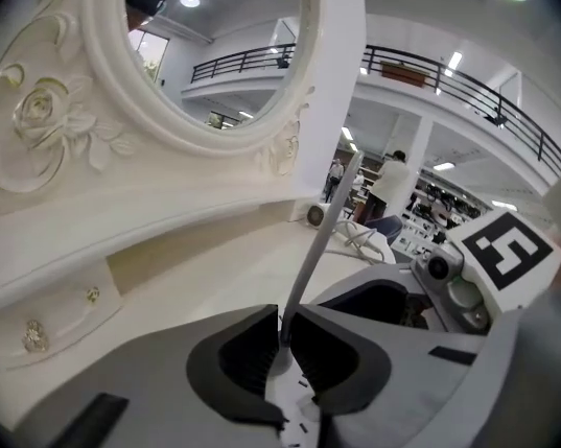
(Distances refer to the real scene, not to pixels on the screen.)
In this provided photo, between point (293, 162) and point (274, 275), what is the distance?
40.6cm

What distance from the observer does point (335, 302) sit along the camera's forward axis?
125mm

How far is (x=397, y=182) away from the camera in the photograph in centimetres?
209.2

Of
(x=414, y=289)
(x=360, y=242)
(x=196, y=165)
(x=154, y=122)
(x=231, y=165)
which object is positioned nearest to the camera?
(x=414, y=289)

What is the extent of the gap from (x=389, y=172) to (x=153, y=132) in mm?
2792

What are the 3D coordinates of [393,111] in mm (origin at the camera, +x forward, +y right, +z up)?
(2198, 2116, 2137)

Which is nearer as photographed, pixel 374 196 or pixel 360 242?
pixel 360 242

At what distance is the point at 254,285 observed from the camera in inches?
8.02

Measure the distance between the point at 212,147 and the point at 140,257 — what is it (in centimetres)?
20.9

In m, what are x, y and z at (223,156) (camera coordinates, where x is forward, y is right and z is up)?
(0.277, -0.110, 0.129)

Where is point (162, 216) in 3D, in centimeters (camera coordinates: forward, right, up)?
(13.0, -11.2, 0.7)

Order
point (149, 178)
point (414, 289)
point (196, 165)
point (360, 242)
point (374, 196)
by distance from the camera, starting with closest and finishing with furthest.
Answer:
point (414, 289)
point (149, 178)
point (196, 165)
point (360, 242)
point (374, 196)

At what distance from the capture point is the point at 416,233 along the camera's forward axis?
3.12 metres

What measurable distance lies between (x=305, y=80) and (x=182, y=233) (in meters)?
0.51

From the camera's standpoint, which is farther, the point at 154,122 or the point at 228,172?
the point at 228,172

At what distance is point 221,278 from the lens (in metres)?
0.20

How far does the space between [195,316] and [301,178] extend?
60.3 cm

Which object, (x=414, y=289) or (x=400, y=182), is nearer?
(x=414, y=289)

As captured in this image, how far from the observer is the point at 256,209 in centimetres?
46.0

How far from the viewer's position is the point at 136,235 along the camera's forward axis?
0.339 feet

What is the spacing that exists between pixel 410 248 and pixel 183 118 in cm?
465.3

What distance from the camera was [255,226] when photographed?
1.195 ft

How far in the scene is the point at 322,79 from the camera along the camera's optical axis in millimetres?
440
